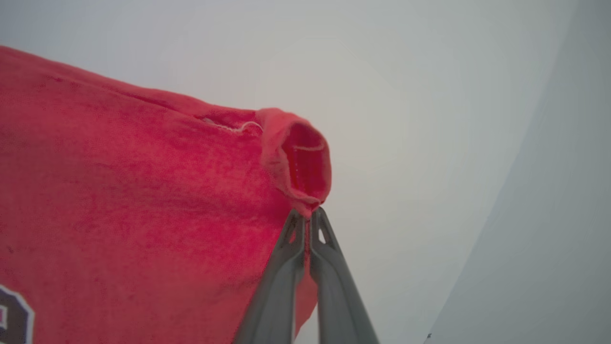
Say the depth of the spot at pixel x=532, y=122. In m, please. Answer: 0.335 metres
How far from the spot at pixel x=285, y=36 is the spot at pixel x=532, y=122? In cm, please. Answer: 37.1 centimetres
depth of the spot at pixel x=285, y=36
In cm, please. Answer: 24.0 centimetres
